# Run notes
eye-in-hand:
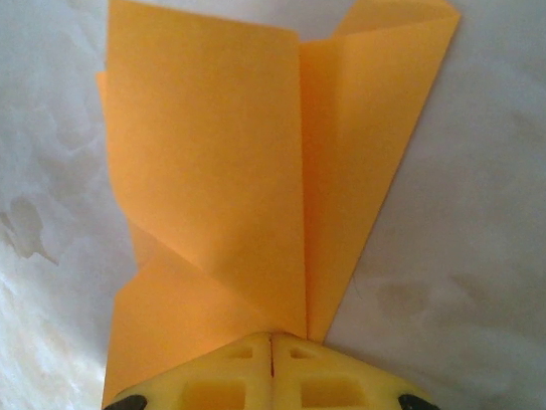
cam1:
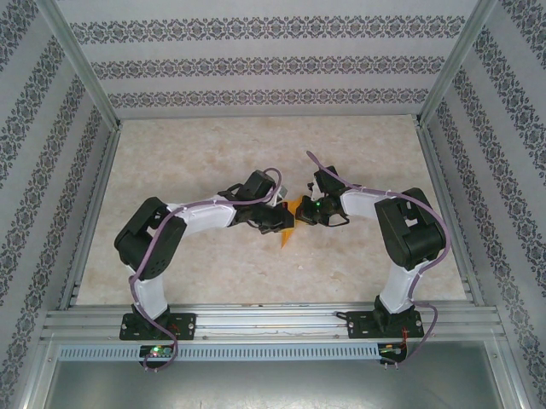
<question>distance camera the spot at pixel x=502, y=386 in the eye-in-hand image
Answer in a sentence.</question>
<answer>That's 2.6 inches.</answer>
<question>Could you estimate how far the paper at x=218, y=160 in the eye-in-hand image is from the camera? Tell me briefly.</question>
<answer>Estimated at 3.0 inches.</answer>
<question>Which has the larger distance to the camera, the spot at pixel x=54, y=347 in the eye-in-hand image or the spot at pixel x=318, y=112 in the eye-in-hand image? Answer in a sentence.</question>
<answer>The spot at pixel x=54, y=347 in the eye-in-hand image is deeper.</answer>
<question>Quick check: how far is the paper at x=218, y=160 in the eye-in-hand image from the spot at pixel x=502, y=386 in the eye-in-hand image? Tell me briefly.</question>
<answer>Straight line: 2.5 inches.</answer>
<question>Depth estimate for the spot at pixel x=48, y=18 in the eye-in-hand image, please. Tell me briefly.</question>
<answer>Depth: 4.2 inches.</answer>
